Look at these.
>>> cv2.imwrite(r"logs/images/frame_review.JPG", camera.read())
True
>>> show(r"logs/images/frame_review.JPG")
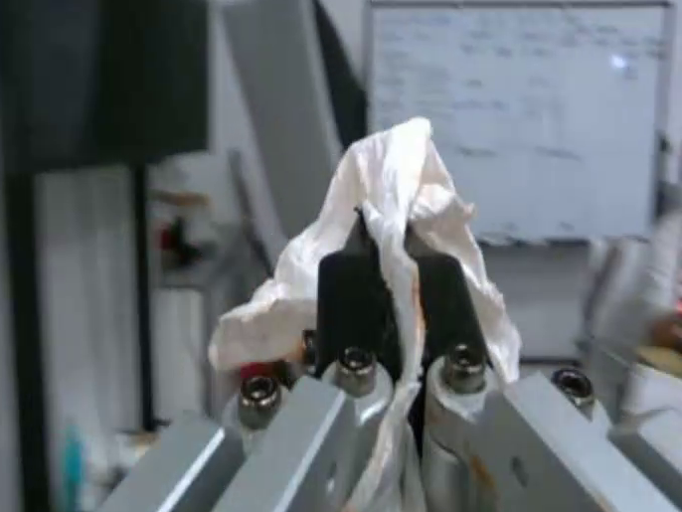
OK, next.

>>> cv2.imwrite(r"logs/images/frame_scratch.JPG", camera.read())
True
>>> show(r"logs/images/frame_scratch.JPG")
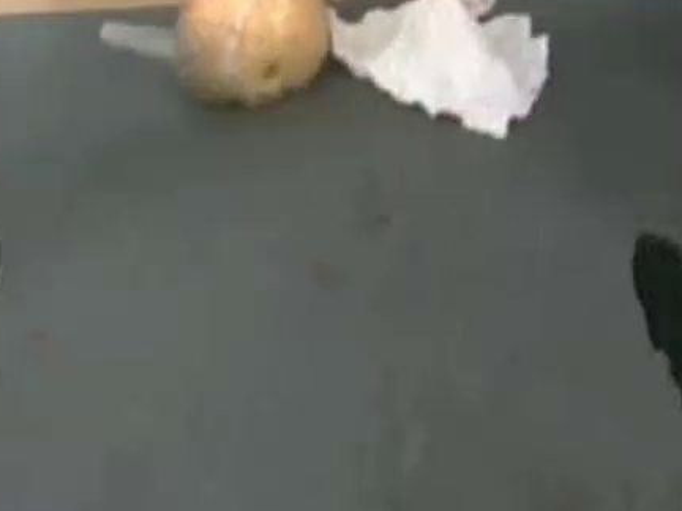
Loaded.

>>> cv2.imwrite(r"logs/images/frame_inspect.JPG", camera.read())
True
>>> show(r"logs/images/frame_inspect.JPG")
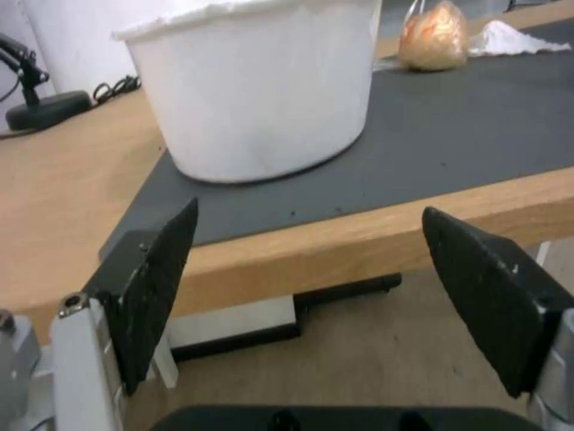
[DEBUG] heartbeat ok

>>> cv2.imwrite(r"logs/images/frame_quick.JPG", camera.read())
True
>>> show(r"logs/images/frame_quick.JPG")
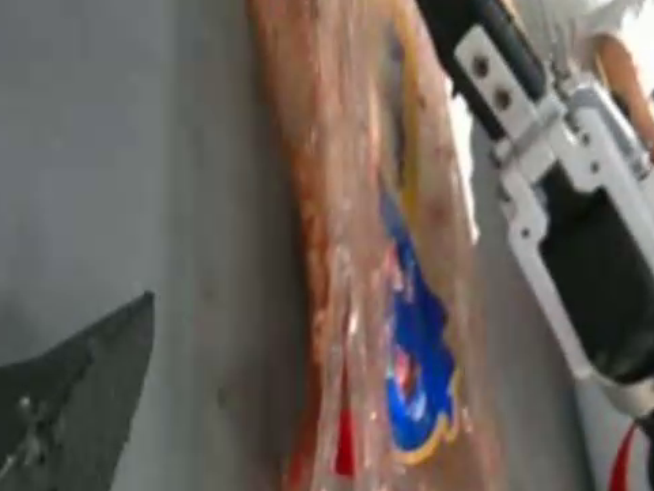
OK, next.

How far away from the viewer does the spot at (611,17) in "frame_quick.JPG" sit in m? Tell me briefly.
Roughly 2.00 m from the viewpoint.

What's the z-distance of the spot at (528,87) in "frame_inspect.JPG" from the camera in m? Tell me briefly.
Roughly 0.28 m from the viewpoint.

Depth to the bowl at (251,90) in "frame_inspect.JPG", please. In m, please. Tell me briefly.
About 0.19 m.

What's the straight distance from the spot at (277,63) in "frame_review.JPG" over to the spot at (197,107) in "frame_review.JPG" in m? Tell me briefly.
approx 0.35 m

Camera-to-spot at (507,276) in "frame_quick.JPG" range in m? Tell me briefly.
Maybe 0.38 m.

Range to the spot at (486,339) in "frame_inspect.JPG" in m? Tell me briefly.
It's 0.09 m away.

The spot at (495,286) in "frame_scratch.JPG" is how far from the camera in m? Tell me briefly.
It's about 0.28 m away.

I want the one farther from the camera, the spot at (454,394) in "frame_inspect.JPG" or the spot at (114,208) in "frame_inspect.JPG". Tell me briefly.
It would be the spot at (454,394) in "frame_inspect.JPG".

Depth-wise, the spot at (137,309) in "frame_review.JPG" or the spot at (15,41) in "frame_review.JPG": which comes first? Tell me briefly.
Should be the spot at (15,41) in "frame_review.JPG".

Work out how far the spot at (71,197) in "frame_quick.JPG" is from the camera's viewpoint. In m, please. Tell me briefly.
That's 0.13 m.

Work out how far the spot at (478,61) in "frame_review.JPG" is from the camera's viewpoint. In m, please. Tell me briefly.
Depth: 2.64 m.

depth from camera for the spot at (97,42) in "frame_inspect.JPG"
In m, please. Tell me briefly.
Maybe 0.69 m.

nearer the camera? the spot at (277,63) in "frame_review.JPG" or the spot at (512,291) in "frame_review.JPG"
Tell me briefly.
That's the spot at (277,63) in "frame_review.JPG".

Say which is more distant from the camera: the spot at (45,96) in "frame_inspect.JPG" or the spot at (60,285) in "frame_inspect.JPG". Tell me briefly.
the spot at (45,96) in "frame_inspect.JPG"

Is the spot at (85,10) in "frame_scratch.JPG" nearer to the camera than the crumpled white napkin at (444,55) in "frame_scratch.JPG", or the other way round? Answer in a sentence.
It looks like the crumpled white napkin at (444,55) in "frame_scratch.JPG" is nearer.

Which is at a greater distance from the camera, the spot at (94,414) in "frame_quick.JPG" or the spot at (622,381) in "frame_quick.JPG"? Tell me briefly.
That would be the spot at (622,381) in "frame_quick.JPG".

